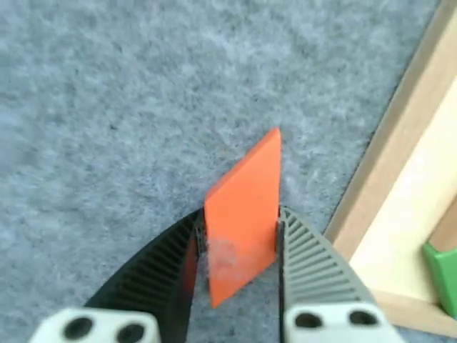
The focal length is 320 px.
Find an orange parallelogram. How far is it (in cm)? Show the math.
Location: (241, 204)
Edge pixels: (205, 216), (277, 218)
Size in the image = sqrt((277 - 205)**2 + (218 - 216)**2) = 72 px
True size ~ 2.5 cm
Depth = focal length * true size / size in the image = 320 * 2.5 / 72 = 11.1 cm
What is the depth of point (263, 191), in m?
0.109
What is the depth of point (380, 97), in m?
0.108
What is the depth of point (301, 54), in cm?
10.2
